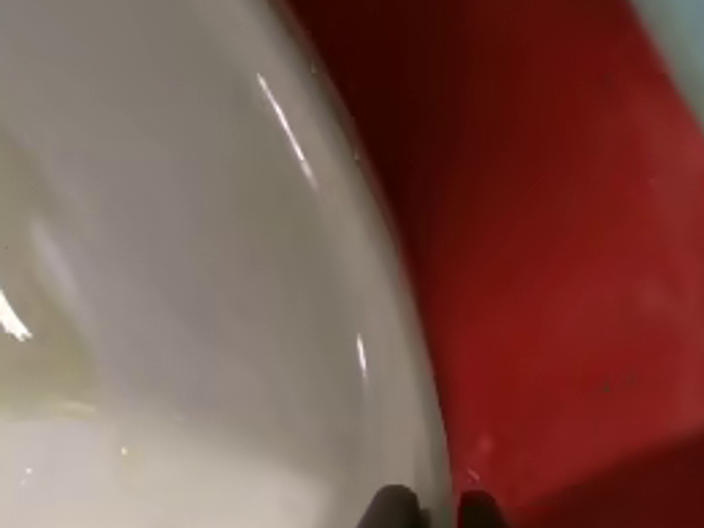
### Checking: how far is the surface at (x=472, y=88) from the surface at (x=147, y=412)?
0.058m

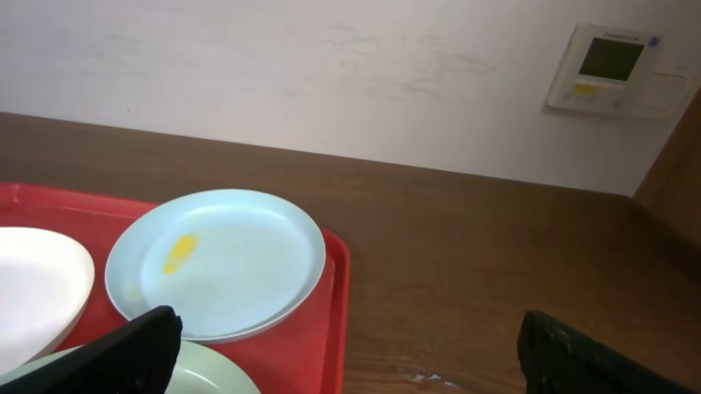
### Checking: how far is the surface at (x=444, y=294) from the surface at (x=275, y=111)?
0.397m

